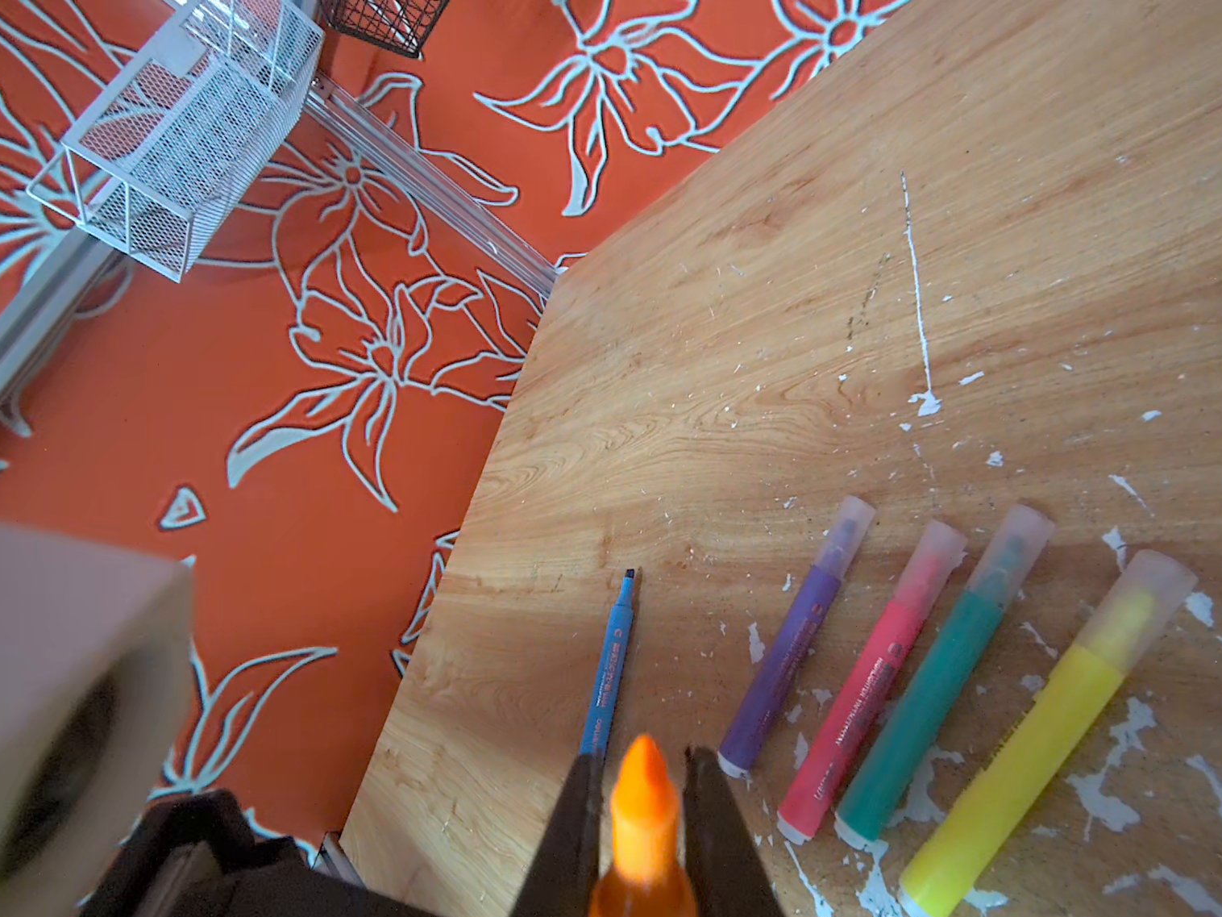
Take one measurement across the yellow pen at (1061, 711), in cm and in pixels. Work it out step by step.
Physical size ≈ 13.3 cm
Edge pixels: (911, 915), (1173, 560)
Apparent size = √((1173 − 911)² + (915 − 560)²) = 441 px
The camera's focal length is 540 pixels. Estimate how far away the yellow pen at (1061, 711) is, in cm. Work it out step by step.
Distance = focal length × physical size / apparent size = 540 × 13.3 / 441 = 16.3 cm
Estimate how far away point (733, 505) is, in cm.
33.4
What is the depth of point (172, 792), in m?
0.509
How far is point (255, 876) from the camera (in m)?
0.112
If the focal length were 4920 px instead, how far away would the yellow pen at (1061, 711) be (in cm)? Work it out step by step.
Distance = focal length × physical size / apparent size = 4920 × 13.3 / 441 = 148.4 cm
